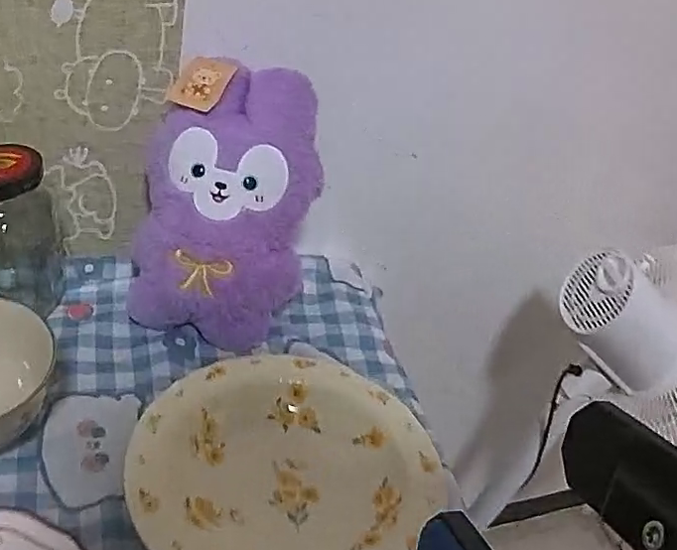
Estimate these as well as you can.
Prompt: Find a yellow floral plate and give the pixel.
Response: (283, 487)

